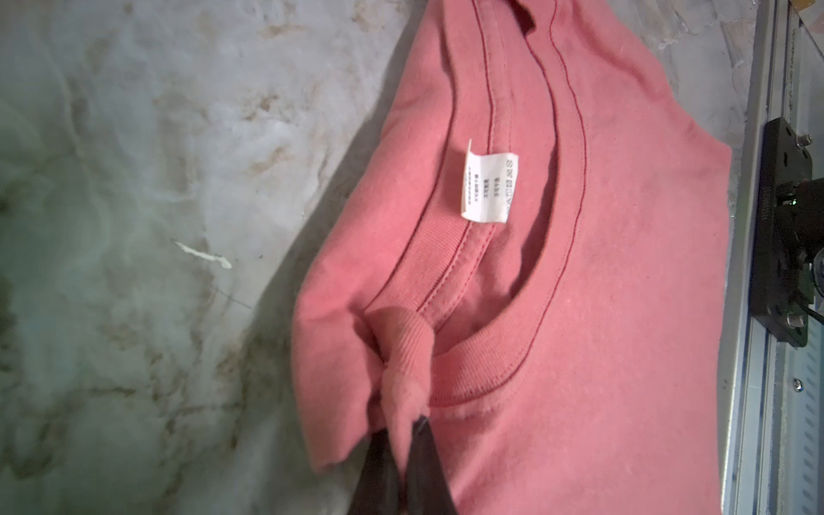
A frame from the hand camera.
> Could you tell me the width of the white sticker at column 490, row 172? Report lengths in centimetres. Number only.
1.9
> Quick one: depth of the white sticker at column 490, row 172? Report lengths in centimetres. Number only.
11.1
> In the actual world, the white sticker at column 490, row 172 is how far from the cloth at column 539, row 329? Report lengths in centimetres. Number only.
6.0
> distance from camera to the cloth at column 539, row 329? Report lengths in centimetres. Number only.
11.3
